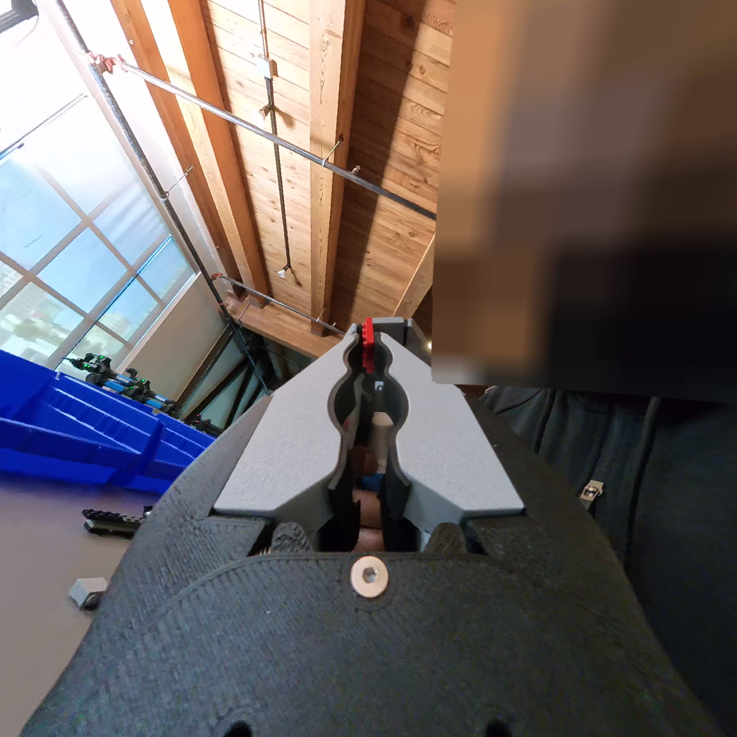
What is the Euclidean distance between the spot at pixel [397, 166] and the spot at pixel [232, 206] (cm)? 204.8cm
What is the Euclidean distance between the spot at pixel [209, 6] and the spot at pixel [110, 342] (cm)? 336.0cm
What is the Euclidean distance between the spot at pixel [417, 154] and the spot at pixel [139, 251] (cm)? 321.6cm
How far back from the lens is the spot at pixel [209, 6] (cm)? 218.8cm
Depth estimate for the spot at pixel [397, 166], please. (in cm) 265.0cm
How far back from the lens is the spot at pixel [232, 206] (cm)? 356.8cm
